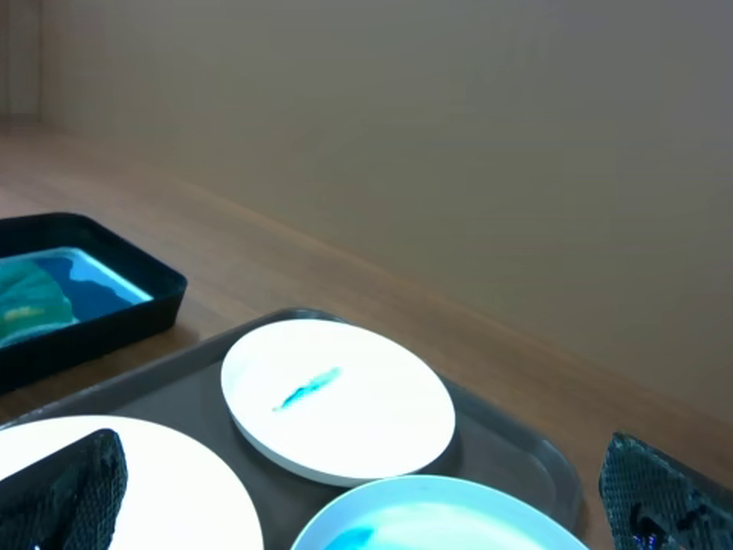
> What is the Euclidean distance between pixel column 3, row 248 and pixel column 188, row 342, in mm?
202 millimeters
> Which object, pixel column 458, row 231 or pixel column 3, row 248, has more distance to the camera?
pixel column 458, row 231
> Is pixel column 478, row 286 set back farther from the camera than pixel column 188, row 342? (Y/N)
Y
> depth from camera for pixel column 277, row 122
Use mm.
706 millimeters
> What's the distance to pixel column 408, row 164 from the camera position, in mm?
632 millimeters
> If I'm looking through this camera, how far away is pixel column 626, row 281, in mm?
551 millimeters
